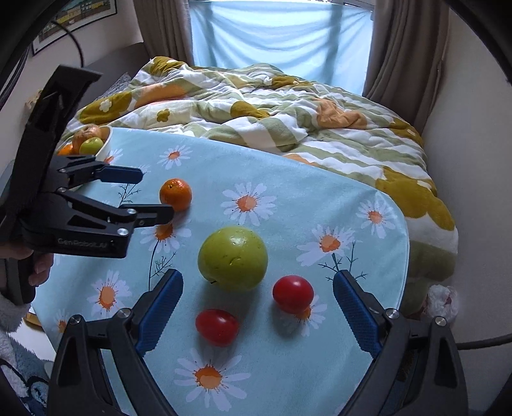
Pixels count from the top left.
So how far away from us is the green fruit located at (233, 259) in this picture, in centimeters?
12.9 cm
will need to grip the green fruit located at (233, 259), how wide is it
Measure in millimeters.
51 mm
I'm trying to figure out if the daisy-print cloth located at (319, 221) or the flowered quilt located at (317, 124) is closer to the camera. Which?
the daisy-print cloth
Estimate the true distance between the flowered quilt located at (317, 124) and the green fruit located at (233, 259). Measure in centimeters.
64.8 cm
